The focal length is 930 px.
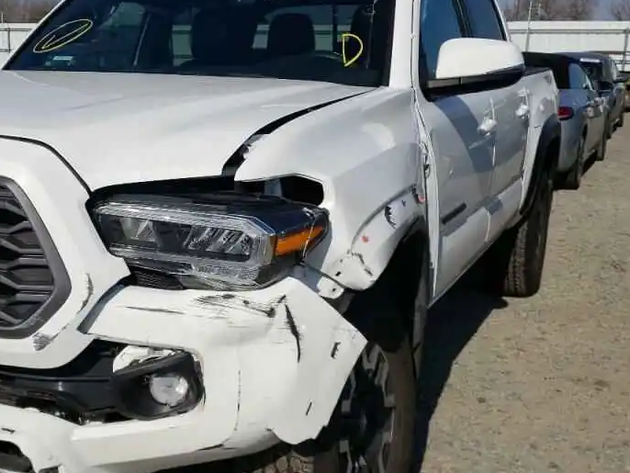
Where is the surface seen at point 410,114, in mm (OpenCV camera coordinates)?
(310, -402, 3128)

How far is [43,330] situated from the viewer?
202 centimetres

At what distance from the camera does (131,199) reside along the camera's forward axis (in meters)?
2.11

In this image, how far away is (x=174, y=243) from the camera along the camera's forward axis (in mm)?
2092

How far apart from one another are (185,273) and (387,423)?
43.2 inches

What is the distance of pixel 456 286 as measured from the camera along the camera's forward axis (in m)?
6.25

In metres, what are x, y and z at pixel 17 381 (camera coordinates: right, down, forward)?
(-0.69, 0.34, 2.11)

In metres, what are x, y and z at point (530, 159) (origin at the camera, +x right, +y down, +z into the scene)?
(1.16, -0.42, 5.21)

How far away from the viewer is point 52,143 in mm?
2140

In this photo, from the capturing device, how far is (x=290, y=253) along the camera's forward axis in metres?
2.12

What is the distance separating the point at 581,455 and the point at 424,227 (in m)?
1.38

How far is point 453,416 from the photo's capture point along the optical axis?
162 inches

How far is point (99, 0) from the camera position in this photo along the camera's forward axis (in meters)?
4.11

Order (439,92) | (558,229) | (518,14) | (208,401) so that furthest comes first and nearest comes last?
(518,14) → (558,229) → (439,92) → (208,401)

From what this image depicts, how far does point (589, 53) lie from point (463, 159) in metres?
14.3

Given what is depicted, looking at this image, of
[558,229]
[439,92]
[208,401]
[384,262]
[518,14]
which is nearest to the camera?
[208,401]

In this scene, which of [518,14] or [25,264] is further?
[518,14]

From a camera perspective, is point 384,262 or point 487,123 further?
point 487,123

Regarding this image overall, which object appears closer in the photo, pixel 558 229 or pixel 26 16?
pixel 558 229

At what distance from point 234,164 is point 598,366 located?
3251 millimetres

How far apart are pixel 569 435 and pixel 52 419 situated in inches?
99.4

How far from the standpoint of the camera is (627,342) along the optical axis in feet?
17.4

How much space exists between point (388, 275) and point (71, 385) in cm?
99
